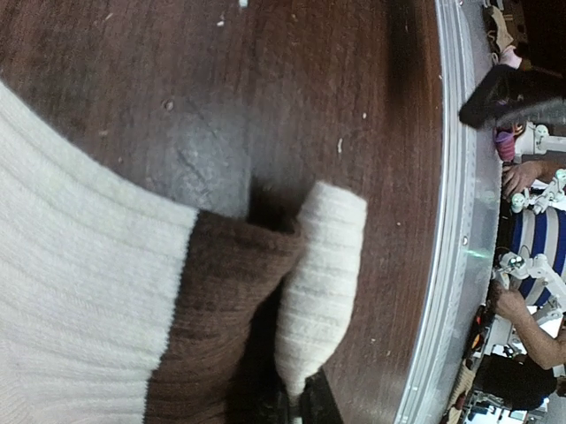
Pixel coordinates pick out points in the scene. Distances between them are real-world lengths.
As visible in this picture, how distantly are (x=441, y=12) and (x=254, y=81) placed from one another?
25.4cm

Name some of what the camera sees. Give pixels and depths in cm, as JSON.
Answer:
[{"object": "silver metal rail", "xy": [447, 222], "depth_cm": 22.6}, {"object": "cream-and-brown ribbed sock", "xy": [80, 266], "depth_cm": 4.4}]

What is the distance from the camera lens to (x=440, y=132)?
0.654 feet

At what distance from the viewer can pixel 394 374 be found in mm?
189

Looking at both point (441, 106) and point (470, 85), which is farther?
point (470, 85)

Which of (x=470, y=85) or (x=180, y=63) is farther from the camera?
(x=470, y=85)

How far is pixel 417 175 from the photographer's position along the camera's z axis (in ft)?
0.552

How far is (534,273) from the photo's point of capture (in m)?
0.674

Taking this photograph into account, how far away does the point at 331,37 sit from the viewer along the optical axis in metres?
0.098

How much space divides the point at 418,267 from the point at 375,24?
15.1cm

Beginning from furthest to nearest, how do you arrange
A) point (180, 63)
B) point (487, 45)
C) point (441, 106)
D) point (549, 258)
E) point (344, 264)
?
point (549, 258) → point (487, 45) → point (441, 106) → point (344, 264) → point (180, 63)

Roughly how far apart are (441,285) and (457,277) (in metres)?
0.053

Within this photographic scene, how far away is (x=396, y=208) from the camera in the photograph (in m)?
0.150

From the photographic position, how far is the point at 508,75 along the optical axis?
132 mm

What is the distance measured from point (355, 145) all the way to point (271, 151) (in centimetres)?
4.5

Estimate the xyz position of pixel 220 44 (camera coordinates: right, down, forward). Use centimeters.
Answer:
(-1.8, -4.6, 6.7)

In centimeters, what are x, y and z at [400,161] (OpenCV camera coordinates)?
(5.8, -3.1, 14.8)

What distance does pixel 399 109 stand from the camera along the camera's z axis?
14.3 cm
